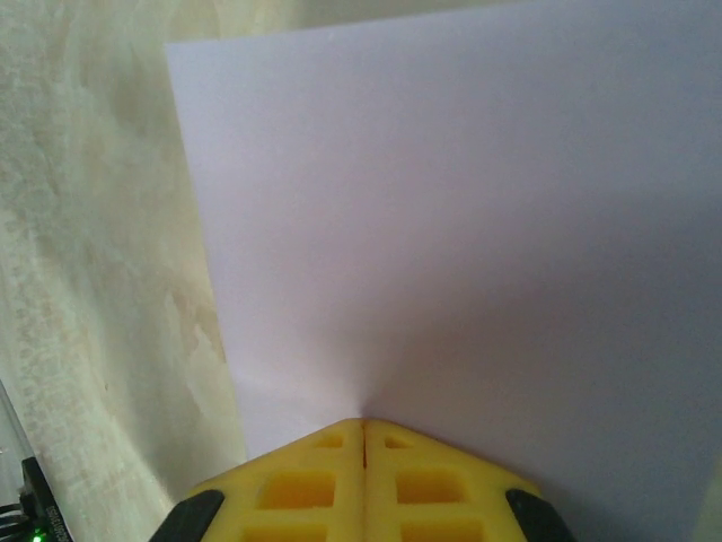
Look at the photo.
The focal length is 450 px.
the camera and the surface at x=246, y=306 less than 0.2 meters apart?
Yes.
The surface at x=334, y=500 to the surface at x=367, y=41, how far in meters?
0.077
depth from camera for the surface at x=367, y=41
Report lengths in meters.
0.081
